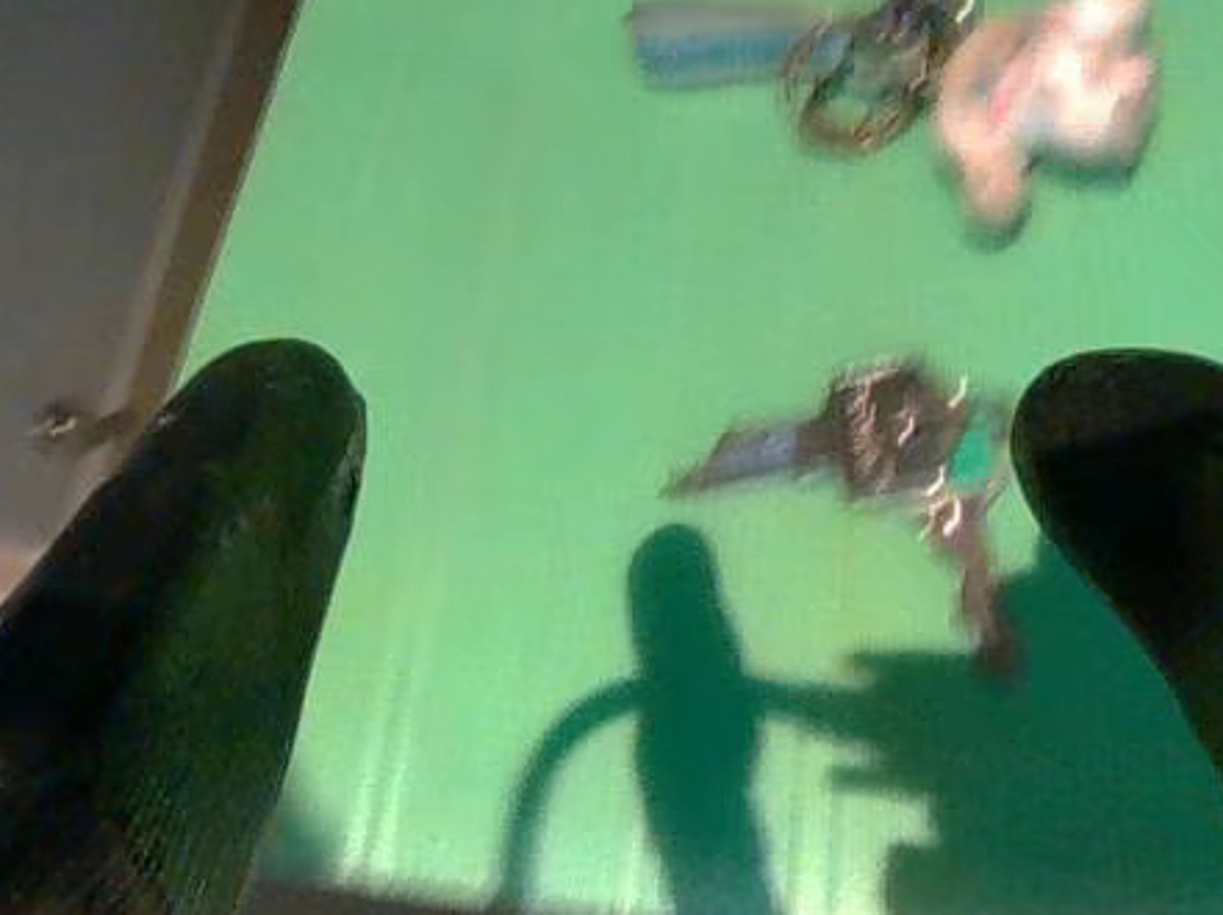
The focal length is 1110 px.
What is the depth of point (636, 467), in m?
0.213
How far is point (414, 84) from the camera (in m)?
0.289
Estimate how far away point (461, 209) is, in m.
0.261
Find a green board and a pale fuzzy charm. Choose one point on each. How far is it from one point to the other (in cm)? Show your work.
Green board: at (586, 711), depth ≈ 19.8 cm
Pale fuzzy charm: at (1055, 81), depth ≈ 19.1 cm
Gap in the image plane ≈ 13.7 cm
Depth gap = 19.8 - 19.1 = 0.7 cm
Distance = sqrt(gap in the image plane^2 + depth gap^2) = sqrt(13.7^2 + 0.7^2) = 13.7 cm
